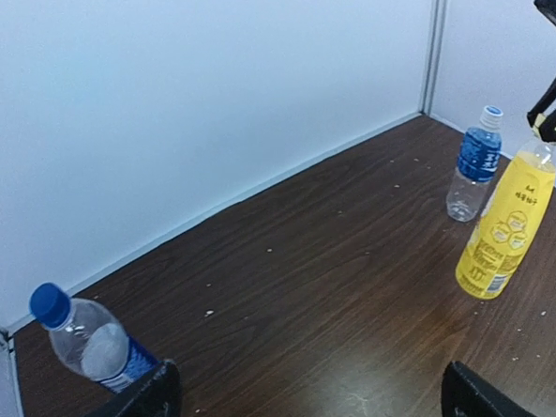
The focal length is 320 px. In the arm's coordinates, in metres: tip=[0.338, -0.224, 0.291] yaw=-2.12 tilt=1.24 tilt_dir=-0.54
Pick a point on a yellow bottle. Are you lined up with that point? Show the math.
Yellow bottle: pixel (504, 231)
Going straight down, the gripper lands: below the picture
Gap right in the picture ≈ 0.202 m
Gap up in the picture ≈ 0.174 m
Picture right, in the arm's axes = (cos(yaw), sin(yaw)) = (cos(-2.12), sin(-2.12)) = (-0.522, -0.853)
Picture up, in the arm's axes = (-sin(yaw), cos(yaw)) = (0.853, -0.522)
Move = gap right × picture right + gap up × picture up = 0.202 × (-0.522, -0.853) + 0.174 × (0.853, -0.522) = (0.043, -0.263) m
New position = tip + move = (0.338, -0.224) + (0.043, -0.263) = (0.381, -0.487) m
Distance to move = √(0.043² + (-0.263)²) = 0.266 m
Lined up (within 0.02 m)? 0.266 ≥ 0.02, so no
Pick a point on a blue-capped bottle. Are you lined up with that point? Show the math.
Blue-capped bottle: pixel (480, 148)
Going straight down, the gripper lands: below the picture
Gap right in the picture ≈ 0.249 m
Gap up in the picture ≈ 0.348 m
Picture right, in the arm's axes = (cos(yaw), sin(yaw)) = (cos(-2.12), sin(-2.12)) = (-0.522, -0.853)
Picture up, in the arm's axes = (-sin(yaw), cos(yaw)) = (0.853, -0.522)
Move = gap right × picture right + gap up × picture up = 0.249 × (-0.522, -0.853) + 0.348 × (0.853, -0.522) = (0.167, -0.394) m
New position = tip + move = (0.338, -0.224) + (0.167, -0.394) = (0.505, -0.618) m
Distance to move = √(0.167² + (-0.394)²) = 0.428 m
Lined up (within 0.02 m)? 0.428 ≥ 0.02, so no
